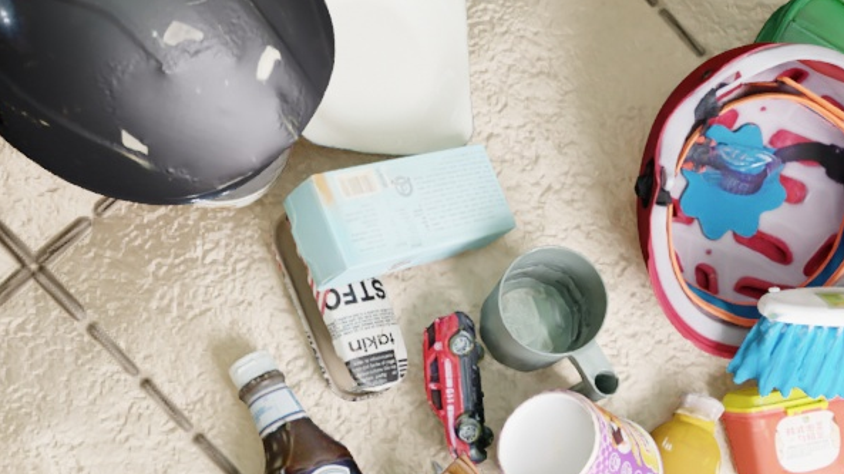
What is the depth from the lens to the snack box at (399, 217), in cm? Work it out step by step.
Edge pixels: (294, 238), (501, 186)
Physical span parallel to the image plane: about 16.2 cm
Span in the image = sqrt((501 - 294)^2 + (238 - 186)^2) = 213 px
Focal length: about 1310 px
Distance from the camera = focal length * physical span / span in the image = 1310 * 16.2 / 213 = 99.6 cm
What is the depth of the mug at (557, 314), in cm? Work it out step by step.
Edge pixels: (582, 255), (582, 391)
Physical span parallel to the image plane: about 10.5 cm
Span in the image = 391 - 255 = 136 px
Distance from the camera = focal length * physical span / span in the image = 1310 * 10.5 / 136 = 101.1 cm
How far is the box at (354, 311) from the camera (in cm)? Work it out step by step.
Edge pixels: (283, 216), (357, 399)
Physical span parallel to the image plane: about 15.4 cm
Span in the image = sqrt((357 - 283)^2 + (399 - 216)^2) = 197 px
Distance from the camera = focal length * physical span / span in the image = 1310 * 15.4 / 197 = 102.4 cm
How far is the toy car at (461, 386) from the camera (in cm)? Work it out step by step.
Edge pixels: (456, 311), (473, 462)
Physical span parallel to the image plane: about 11.9 cm
Span in the image = sqrt((473 - 456)^2 + (462 - 311)^2) = 152 px
Distance from the camera = focal length * physical span / span in the image = 1310 * 11.9 / 152 = 102.6 cm
